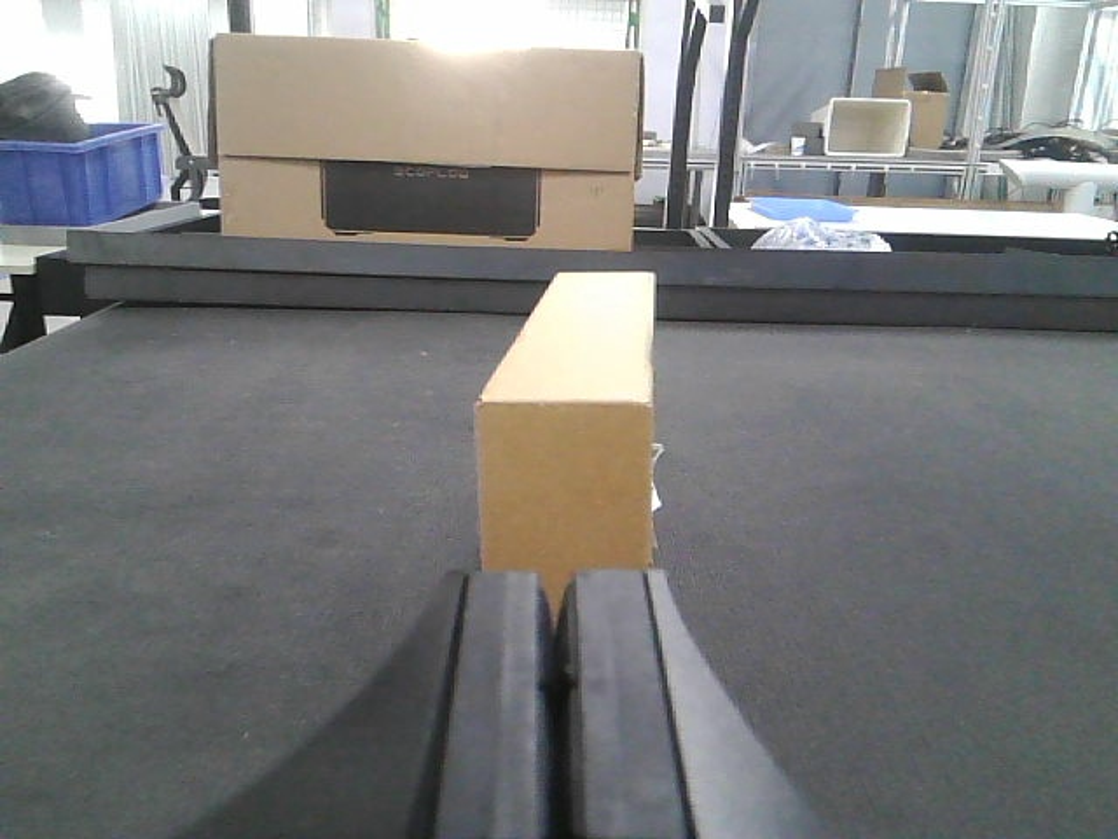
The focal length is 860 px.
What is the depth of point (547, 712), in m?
0.088
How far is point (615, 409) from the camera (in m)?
0.259
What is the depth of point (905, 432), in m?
0.677
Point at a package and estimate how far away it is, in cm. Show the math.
Location: (568, 439)
Edges: (475, 440), (653, 442)
Span in the image = √((653 - 475)² + (442 - 440)²) = 178 px
Real span ≈ 5.4 cm
Distance from the camera = focal length · real span / span in the image = 860 · 5.4 / 178 = 26.1 cm
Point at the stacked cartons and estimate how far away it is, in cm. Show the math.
Location: (428, 142)
Edges: (212, 133), (639, 151)
Span in the image = √((639 - 212)² + (151 - 133)²) = 427 px
Real span ≈ 49.0 cm
Distance from the camera = focal length · real span / span in the image = 860 · 49.0 / 427 = 98.7 cm
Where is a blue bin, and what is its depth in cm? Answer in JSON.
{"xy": [79, 166], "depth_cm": 157.4}
